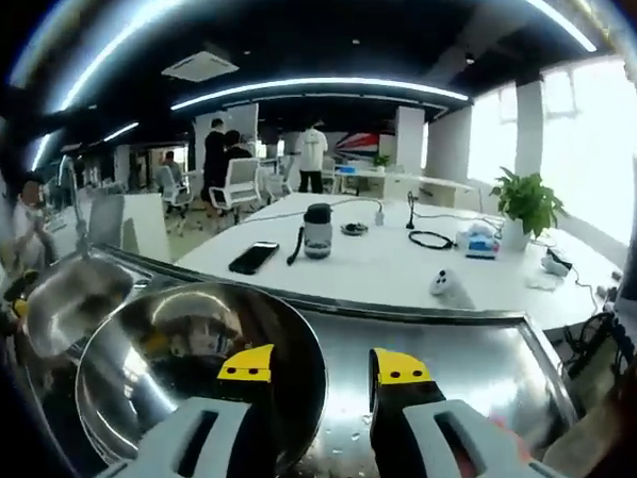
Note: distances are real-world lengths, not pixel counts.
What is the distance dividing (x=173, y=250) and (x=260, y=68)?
3101 mm

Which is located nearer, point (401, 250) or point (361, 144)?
point (401, 250)

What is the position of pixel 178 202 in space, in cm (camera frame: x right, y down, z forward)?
(-194.5, -50.1, 267.3)

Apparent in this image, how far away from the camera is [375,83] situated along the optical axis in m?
3.347

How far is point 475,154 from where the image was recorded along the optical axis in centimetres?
322.3

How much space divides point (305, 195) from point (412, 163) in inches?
167.84

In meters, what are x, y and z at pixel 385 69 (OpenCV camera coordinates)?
(1.060, -2.819, 2.852)

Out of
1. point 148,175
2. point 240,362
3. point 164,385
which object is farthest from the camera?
point 148,175

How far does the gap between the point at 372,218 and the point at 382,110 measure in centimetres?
508.5

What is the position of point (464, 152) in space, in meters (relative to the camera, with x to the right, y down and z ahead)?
(2.906, -1.747, 3.595)

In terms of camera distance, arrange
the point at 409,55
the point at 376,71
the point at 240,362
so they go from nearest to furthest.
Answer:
the point at 240,362 < the point at 409,55 < the point at 376,71

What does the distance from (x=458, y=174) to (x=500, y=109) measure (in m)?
1.772

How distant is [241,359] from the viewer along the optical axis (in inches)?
3.49

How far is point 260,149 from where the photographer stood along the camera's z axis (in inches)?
153.87

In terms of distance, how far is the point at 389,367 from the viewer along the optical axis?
8.2 centimetres

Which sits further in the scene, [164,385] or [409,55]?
[409,55]

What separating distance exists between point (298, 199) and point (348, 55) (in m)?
2.848

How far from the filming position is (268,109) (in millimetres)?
4749

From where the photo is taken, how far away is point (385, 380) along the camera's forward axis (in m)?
0.073

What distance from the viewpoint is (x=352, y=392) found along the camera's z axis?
185mm

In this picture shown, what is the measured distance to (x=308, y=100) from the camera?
4.700m

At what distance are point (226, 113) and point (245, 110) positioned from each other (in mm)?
442

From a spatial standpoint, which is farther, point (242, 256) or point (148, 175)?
point (148, 175)
